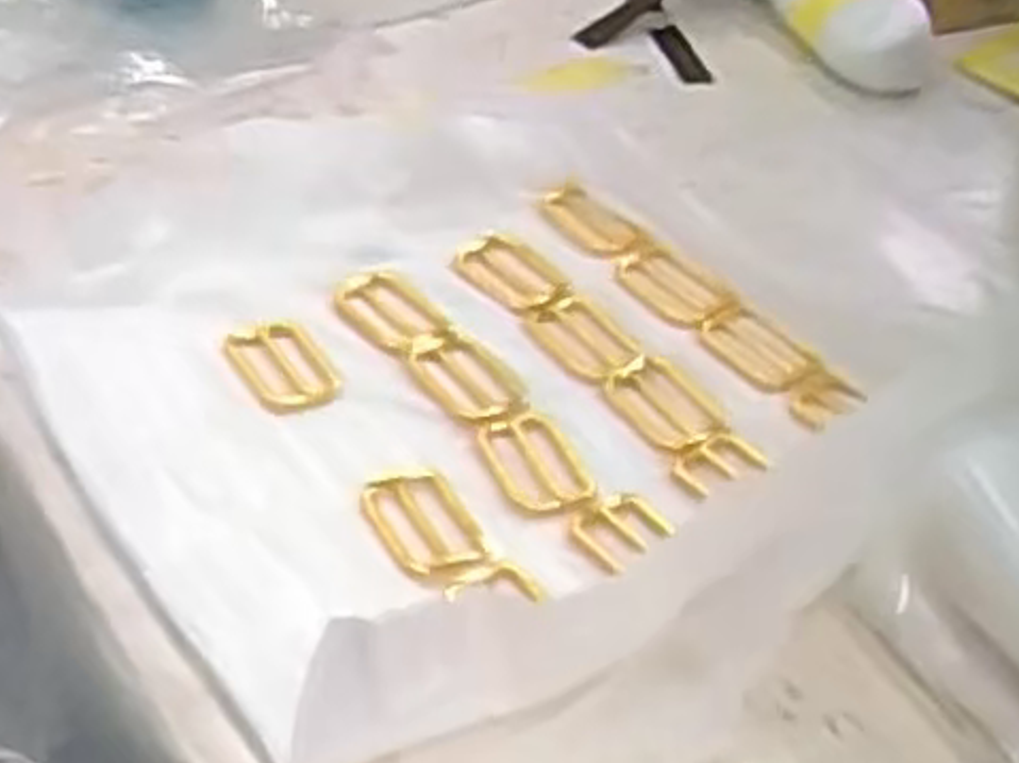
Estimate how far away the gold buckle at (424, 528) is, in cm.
46.6
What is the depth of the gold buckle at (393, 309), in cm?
54.6
